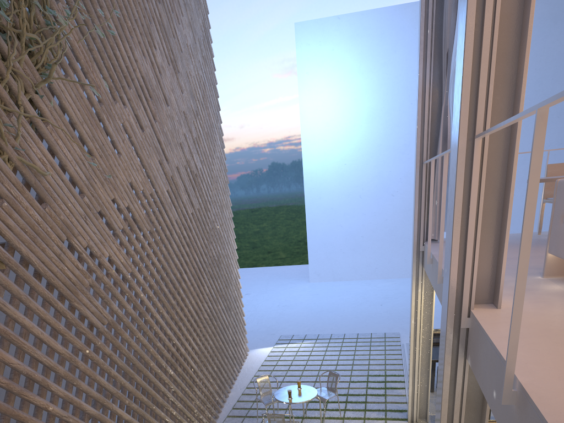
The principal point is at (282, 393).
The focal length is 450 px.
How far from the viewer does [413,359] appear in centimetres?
346

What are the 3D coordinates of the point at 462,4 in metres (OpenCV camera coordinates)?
(0.48, -1.03, 1.19)

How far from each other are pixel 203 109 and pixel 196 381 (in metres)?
2.47

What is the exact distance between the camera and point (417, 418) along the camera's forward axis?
3637mm

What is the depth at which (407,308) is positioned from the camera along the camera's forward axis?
696 centimetres

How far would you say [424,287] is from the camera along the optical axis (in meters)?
3.28

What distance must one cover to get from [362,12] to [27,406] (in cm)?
900

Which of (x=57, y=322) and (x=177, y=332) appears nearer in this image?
(x=57, y=322)

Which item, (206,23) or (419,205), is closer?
(419,205)

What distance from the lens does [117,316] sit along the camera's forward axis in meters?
2.27

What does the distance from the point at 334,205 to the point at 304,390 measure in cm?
644

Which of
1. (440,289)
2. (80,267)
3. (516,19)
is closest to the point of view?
(516,19)

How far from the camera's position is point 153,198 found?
2.78 metres

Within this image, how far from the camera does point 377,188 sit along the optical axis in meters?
8.59

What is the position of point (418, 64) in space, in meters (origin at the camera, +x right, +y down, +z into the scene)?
(0.83, -1.99, 2.75)

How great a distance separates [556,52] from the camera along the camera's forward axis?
23.8ft

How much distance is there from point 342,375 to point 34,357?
344cm

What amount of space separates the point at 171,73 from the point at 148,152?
920mm

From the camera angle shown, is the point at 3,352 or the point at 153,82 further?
the point at 153,82

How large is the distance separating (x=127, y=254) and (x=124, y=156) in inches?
19.5

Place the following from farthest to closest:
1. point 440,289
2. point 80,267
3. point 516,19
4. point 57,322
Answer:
point 440,289, point 80,267, point 57,322, point 516,19

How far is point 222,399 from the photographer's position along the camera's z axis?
4.27 meters

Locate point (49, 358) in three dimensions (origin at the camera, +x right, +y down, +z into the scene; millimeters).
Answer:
(-862, -130, 1683)
